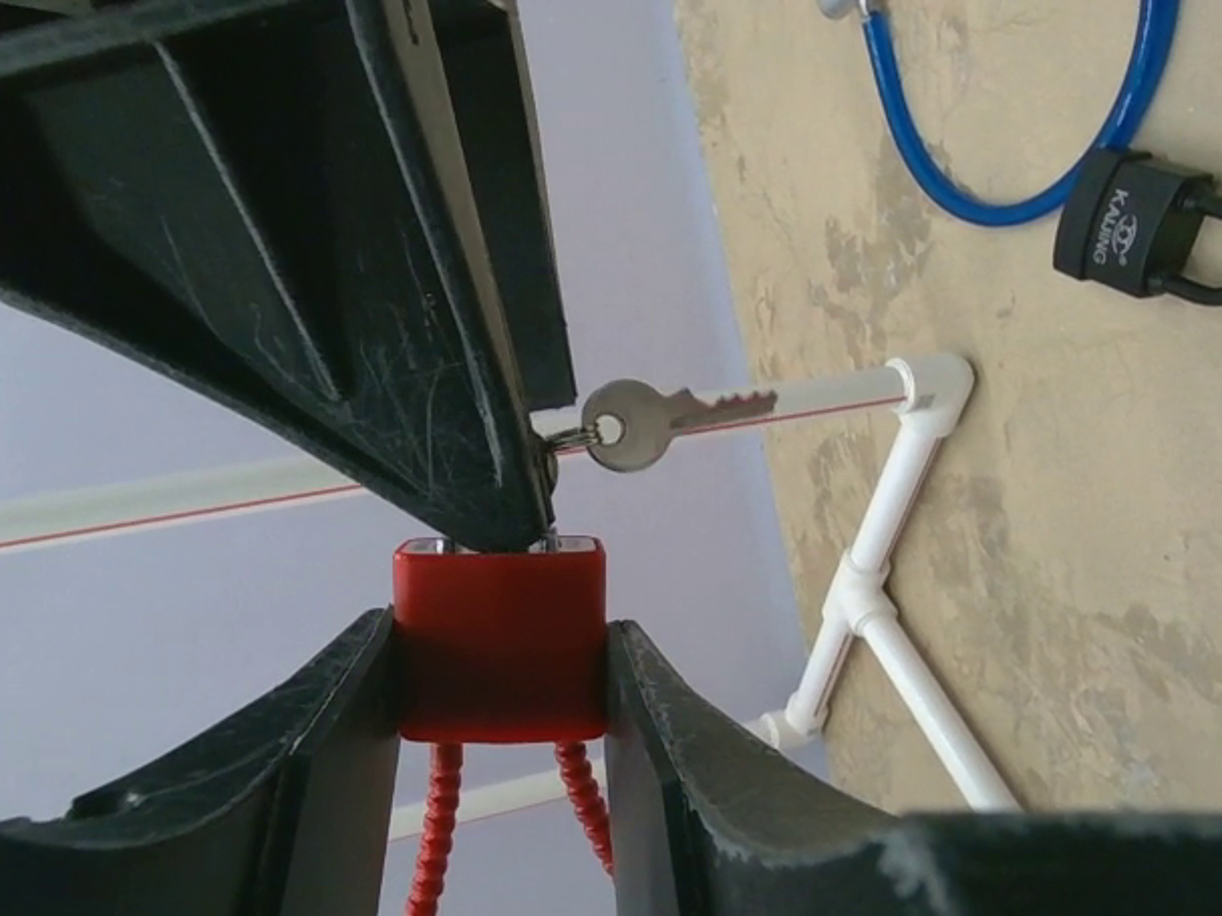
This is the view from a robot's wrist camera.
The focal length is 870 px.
Operator: Rebuilding this photo as paper cutout layers, should the black padlock located at 1138,202 be placed in front of the red lock located at 498,613?
Robot: no
Operator: For an observer opposite the camera and looking at it, does the red lock located at 498,613 appear to the left of the black padlock located at 1138,202?
Robot: no
Operator: If y coordinates were measured upward from the bottom edge of the photo, which of the red lock located at 498,613 or the black padlock located at 1138,202 would have the larger y?
Robot: the black padlock
Operator: Seen by the camera, which item is not farther right, the black padlock located at 1138,202 or the silver key located at 635,417?
Robot: the silver key
Operator: A tally swapped the sizes of the two items. Which item, the red lock located at 498,613 or the black padlock located at 1138,202, did it record as the small one?
Robot: the black padlock
Operator: If the gripper ignored the item closer to the image's bottom edge, which of the red lock located at 498,613 or the black padlock located at 1138,202 would it pick?
Robot: the black padlock
